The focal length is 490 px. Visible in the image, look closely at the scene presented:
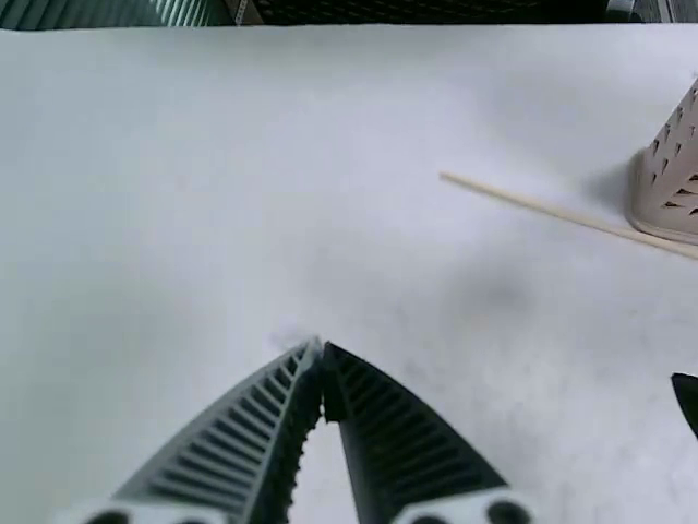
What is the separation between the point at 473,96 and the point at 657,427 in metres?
0.24

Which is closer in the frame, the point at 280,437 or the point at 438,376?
the point at 280,437

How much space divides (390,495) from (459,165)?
28.2 cm

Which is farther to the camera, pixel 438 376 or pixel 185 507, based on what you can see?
pixel 438 376

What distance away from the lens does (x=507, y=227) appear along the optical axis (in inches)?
12.46

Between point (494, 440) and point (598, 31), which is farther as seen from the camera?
point (598, 31)

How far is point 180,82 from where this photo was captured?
38.9 centimetres

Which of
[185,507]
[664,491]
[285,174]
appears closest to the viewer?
[185,507]

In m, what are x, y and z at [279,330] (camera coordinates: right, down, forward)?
(-0.036, 0.046, 0.307)

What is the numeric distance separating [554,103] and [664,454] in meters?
0.23

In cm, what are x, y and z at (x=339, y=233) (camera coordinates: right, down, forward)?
(0.1, -1.5, 32.5)

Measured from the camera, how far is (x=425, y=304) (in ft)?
1.00

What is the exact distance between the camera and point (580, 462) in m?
0.27

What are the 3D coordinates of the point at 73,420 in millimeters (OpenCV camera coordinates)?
(-159, 100, 301)

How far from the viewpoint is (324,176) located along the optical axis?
0.34 metres

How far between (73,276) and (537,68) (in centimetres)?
35.4

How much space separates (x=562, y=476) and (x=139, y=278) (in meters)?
0.28

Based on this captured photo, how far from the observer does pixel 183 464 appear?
3.41 inches

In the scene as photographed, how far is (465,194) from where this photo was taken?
32.7 centimetres

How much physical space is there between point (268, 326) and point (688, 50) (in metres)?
0.35

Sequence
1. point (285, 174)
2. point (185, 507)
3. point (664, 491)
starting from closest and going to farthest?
point (185, 507) → point (664, 491) → point (285, 174)

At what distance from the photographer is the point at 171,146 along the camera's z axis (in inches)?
14.28

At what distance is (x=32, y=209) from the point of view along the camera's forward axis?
355 millimetres
